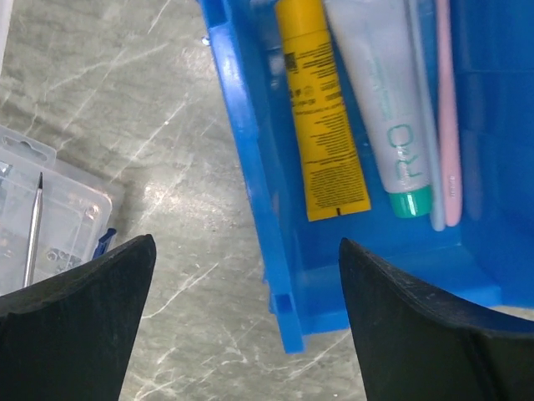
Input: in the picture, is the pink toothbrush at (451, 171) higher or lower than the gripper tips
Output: In the picture, the pink toothbrush at (451, 171) appears higher than the gripper tips.
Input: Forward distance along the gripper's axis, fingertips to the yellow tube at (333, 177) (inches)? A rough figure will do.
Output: Estimated 4 inches.
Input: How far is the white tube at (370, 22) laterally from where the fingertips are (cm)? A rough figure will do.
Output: My estimate is 7 centimetres to the right.
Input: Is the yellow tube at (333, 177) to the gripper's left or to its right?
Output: It's right for the yellow tube at (333, 177).
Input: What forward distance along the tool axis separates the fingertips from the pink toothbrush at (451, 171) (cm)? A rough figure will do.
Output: Approx. 9 centimetres.
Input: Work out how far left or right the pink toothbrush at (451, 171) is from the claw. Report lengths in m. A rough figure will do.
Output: 0.14 metres to the right, roughly.
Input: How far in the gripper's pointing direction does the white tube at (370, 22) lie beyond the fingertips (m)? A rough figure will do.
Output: 0.15 metres in the pointing direction.
